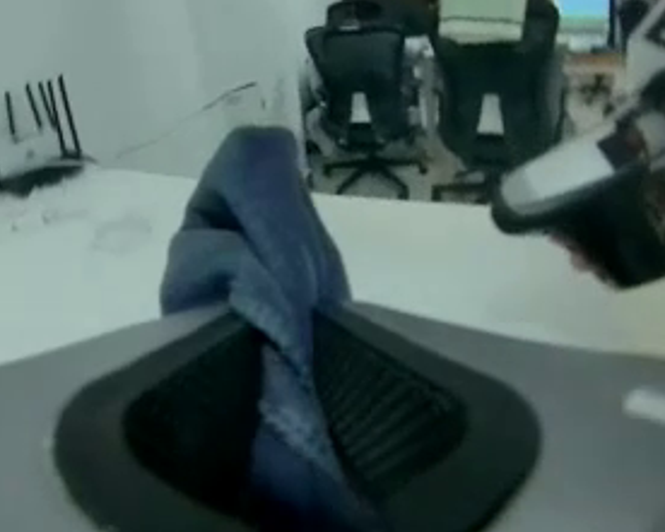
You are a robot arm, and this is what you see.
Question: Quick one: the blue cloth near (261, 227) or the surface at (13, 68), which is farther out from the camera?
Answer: When the surface at (13, 68) and the blue cloth near (261, 227) are compared by camera distance, the farther is the surface at (13, 68).

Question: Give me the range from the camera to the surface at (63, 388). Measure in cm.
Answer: The surface at (63, 388) lies at roughly 6.4 cm from the camera.

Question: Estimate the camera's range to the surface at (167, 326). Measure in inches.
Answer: The depth of the surface at (167, 326) is 3.7 in.

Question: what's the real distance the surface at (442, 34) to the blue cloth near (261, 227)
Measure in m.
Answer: The 3D distance between the surface at (442, 34) and the blue cloth near (261, 227) comes to 1.334 m.

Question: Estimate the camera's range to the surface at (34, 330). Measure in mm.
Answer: From the viewpoint of this photo, the surface at (34, 330) is 329 mm away.

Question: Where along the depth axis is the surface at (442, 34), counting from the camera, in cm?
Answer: The surface at (442, 34) sits 110.0 cm from the camera.

